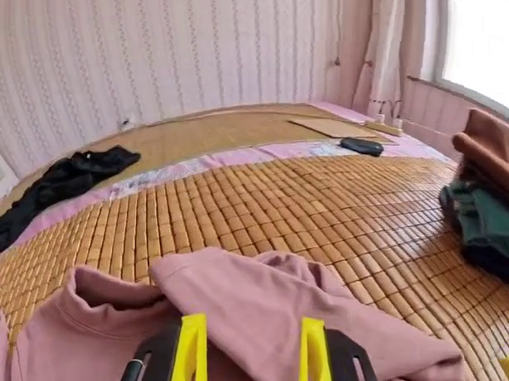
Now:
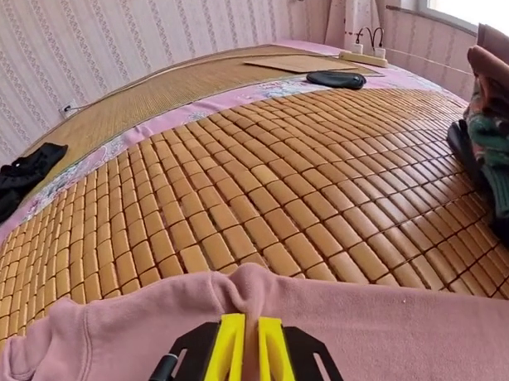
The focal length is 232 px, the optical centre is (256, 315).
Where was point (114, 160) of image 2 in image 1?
[199, 175]
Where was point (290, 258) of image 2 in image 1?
[338, 252]
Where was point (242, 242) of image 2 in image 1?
[309, 240]
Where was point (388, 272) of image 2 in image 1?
[393, 266]
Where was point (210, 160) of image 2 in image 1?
[280, 191]
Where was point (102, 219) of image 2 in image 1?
[199, 211]
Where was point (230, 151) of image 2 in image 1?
[293, 189]
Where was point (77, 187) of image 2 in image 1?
[165, 186]
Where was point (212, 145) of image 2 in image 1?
[279, 182]
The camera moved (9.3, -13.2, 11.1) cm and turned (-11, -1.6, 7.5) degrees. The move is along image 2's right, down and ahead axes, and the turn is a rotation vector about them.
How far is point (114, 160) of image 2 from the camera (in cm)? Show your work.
Same point in image 1: (199, 175)
Lens distortion: too large to triangulate
Depth by eye: about 35.1 cm
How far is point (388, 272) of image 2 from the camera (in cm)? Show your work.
Same point in image 1: (393, 266)
Lens distortion: too large to triangulate
Depth by eye: about 20.3 cm
